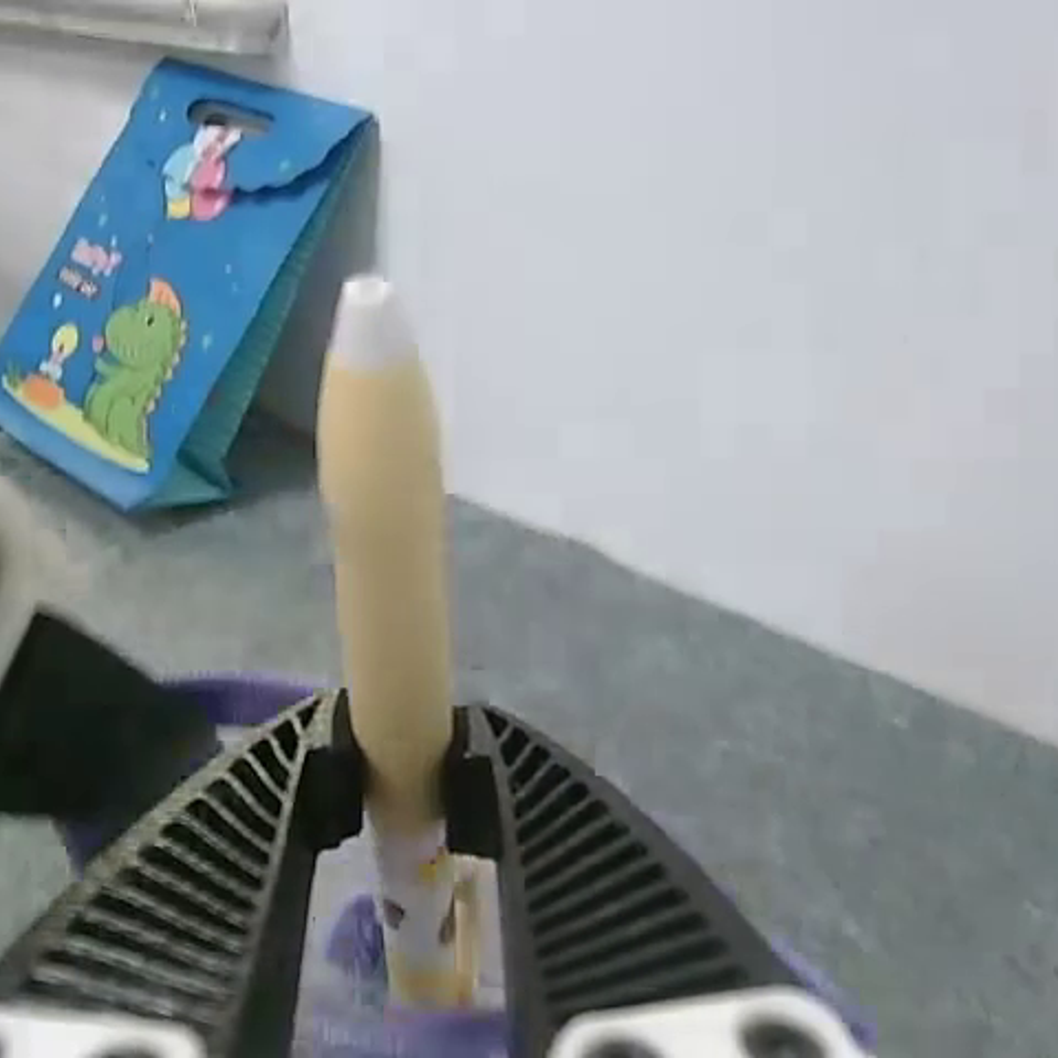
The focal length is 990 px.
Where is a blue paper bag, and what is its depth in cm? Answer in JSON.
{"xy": [177, 289], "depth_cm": 59.6}
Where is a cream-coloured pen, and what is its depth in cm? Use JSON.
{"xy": [382, 532], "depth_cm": 10.1}
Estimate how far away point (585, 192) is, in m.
0.501
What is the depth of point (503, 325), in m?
0.563
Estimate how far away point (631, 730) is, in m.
0.444
